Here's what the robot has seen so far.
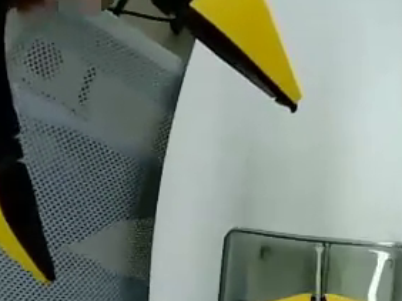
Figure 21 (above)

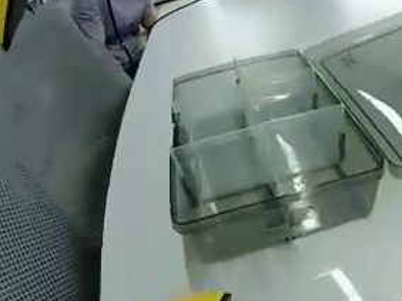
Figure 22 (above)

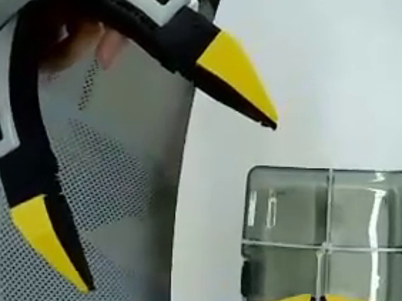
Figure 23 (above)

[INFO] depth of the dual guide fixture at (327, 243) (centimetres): 21
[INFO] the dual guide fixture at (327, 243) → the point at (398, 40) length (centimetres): 21
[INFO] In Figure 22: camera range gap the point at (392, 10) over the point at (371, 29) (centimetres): 19
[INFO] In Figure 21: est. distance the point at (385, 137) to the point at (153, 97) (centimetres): 20
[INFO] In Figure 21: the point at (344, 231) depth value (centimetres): 18
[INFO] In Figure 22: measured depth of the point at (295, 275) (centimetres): 15
